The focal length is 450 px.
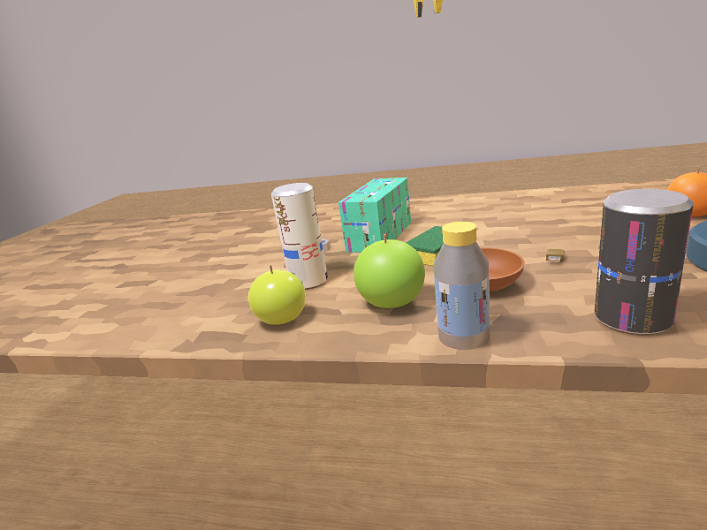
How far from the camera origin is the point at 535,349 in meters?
0.416

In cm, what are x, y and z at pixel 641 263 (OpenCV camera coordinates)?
(24.6, -0.1, 38.6)

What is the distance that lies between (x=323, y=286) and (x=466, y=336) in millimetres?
235

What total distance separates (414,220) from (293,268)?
0.997ft

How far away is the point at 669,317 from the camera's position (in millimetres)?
405

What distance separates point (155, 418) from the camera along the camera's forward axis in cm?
161.5

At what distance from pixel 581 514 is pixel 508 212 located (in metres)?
0.793

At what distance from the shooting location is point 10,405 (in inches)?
71.37

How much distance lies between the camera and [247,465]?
1.353m

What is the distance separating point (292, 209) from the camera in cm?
55.5

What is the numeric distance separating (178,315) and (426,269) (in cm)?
33.0

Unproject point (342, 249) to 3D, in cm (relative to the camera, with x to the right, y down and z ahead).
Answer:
(-1.8, -2.5, 72.5)

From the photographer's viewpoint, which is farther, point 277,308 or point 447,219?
point 447,219

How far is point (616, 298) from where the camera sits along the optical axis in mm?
411

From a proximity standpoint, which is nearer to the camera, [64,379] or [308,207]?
[308,207]

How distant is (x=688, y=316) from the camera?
16.98 inches

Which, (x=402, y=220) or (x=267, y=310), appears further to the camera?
(x=402, y=220)
